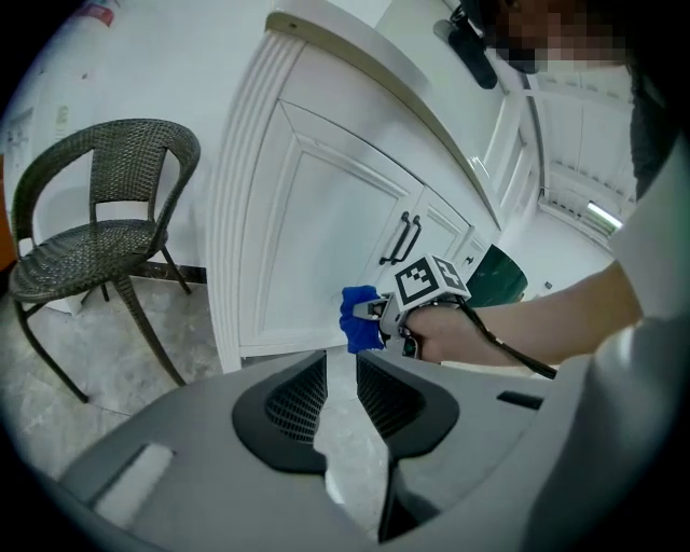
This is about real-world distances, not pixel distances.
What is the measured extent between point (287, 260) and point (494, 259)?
1.113 meters

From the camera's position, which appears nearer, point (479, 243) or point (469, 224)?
point (469, 224)

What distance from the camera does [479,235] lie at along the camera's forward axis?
0.482 m

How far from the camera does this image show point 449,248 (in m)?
0.462

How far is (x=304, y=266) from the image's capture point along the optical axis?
11.04 inches

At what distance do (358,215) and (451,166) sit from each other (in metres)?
0.253

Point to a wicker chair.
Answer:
(97, 216)

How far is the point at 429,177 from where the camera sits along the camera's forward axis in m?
0.280

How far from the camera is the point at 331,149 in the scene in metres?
0.189

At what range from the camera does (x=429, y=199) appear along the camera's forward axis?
0.315 m

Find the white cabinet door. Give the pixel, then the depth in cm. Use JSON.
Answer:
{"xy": [313, 237], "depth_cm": 25.7}

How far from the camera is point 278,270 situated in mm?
261

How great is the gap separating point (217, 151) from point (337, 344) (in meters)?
0.515

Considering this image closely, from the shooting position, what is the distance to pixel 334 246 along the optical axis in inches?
11.19

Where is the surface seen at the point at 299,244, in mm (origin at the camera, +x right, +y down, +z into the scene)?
(-73, -48, 252)

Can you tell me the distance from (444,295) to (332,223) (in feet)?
0.641

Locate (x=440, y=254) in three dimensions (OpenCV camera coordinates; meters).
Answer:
(0.294, -0.060, 0.459)

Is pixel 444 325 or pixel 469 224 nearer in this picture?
pixel 444 325

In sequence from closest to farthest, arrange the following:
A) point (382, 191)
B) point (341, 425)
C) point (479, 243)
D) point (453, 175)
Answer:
point (382, 191), point (453, 175), point (341, 425), point (479, 243)
